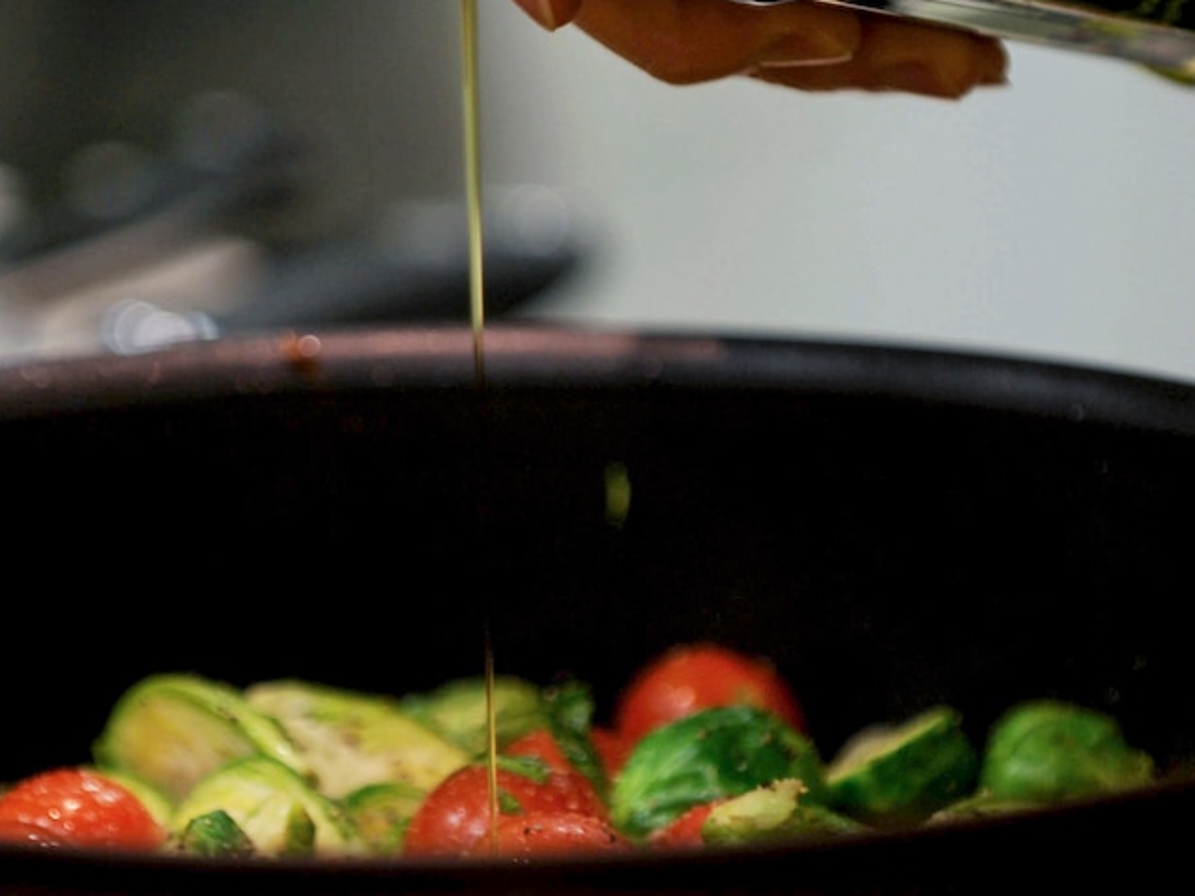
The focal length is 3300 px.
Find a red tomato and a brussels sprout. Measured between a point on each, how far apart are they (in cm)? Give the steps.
Red tomato: at (517, 792), depth ≈ 48.6 cm
Brussels sprout: at (354, 737), depth ≈ 53.0 cm
Gap across the image ≈ 2.3 cm
Depth gap = 53.0 - 48.6 = 4.4 cm
Straight-line distance = sqrt(gap across the image^2 + depth gap^2) = sqrt(2.3^2 + 4.4^2) = 5.0 cm
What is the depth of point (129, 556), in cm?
53.9
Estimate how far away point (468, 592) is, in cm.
55.7
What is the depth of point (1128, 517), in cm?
50.0
